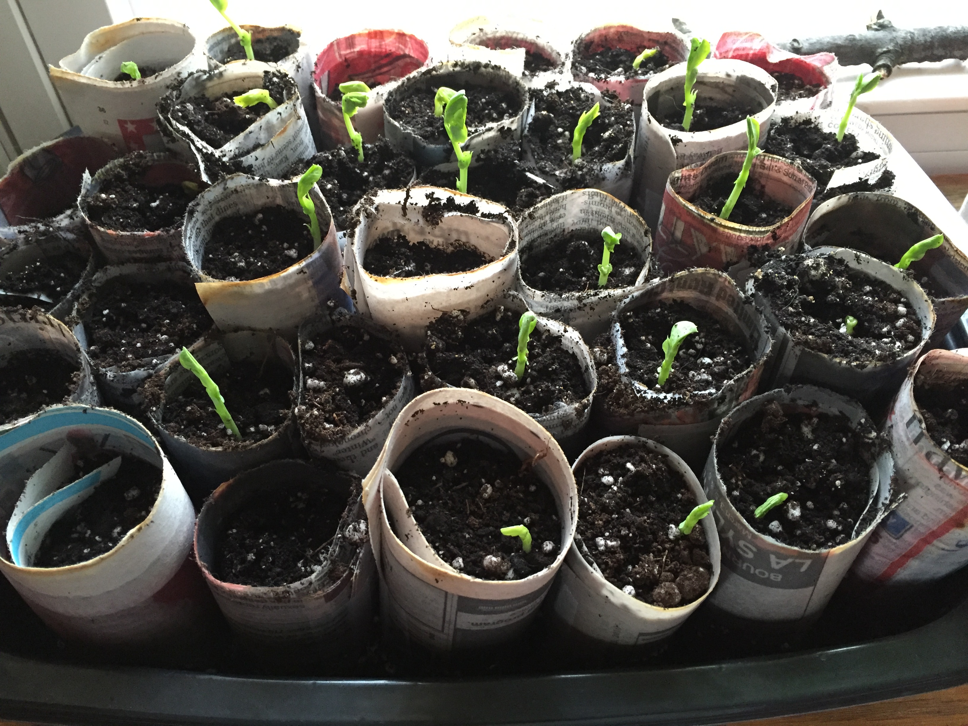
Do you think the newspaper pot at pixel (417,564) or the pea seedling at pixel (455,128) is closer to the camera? the newspaper pot
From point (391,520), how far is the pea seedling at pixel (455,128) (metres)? approximately 0.157 metres
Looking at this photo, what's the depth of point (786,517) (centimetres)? approximately 28.8 centimetres
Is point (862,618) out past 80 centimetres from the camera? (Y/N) N
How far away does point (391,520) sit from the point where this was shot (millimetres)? approximately 277 millimetres
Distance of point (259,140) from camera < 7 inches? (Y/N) N
